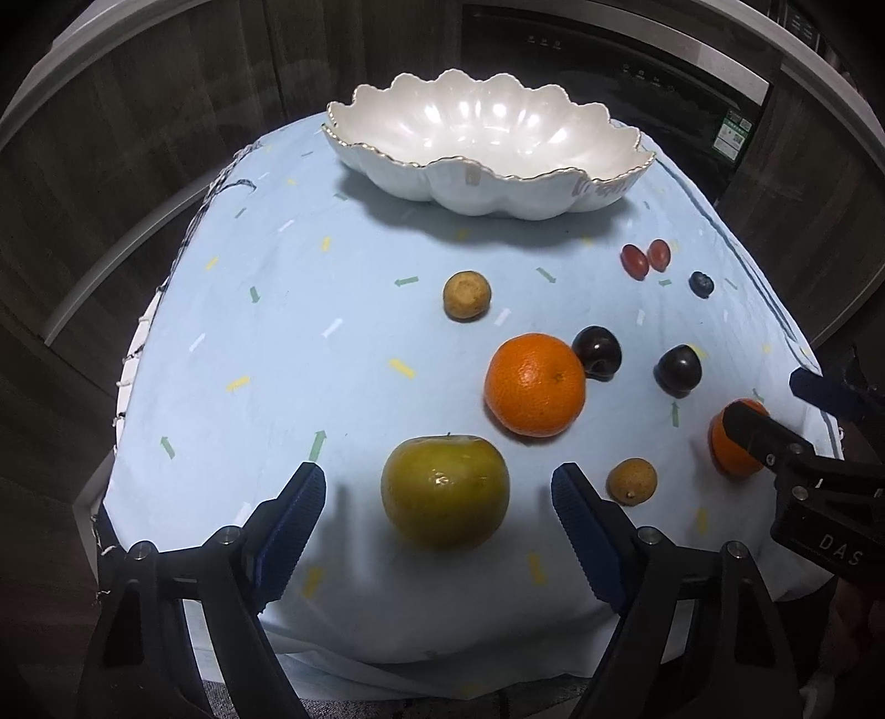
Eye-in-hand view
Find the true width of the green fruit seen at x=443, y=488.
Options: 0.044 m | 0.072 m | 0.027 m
0.044 m
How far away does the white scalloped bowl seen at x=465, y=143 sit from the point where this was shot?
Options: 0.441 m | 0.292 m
0.292 m
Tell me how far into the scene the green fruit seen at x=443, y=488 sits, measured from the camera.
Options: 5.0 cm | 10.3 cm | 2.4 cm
10.3 cm
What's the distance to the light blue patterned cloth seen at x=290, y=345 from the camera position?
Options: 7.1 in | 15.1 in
7.1 in
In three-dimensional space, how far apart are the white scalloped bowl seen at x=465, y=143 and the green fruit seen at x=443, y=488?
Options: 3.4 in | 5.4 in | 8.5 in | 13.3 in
13.3 in
